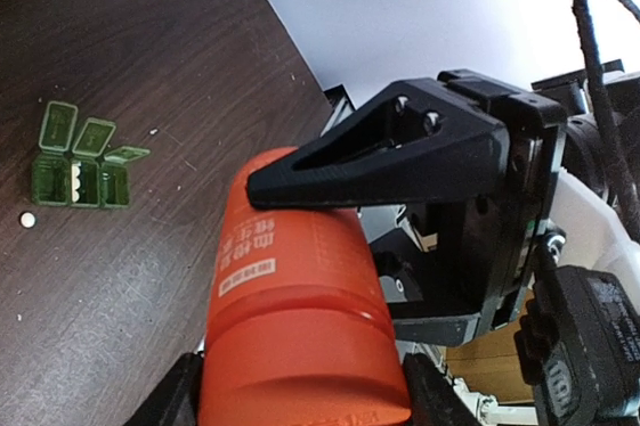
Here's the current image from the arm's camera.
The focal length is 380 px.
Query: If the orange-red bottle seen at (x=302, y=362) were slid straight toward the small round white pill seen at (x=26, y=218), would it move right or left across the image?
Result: left
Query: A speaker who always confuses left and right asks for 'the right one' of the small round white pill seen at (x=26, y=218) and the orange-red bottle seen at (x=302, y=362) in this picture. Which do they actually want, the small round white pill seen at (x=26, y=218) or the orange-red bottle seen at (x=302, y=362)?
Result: the small round white pill
